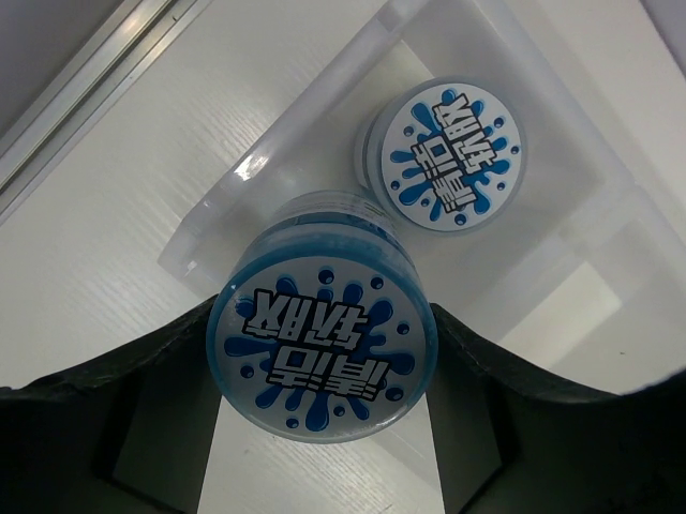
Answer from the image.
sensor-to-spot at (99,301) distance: 9.6in.
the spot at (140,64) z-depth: 8.5in.
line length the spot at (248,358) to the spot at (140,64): 7.2in.
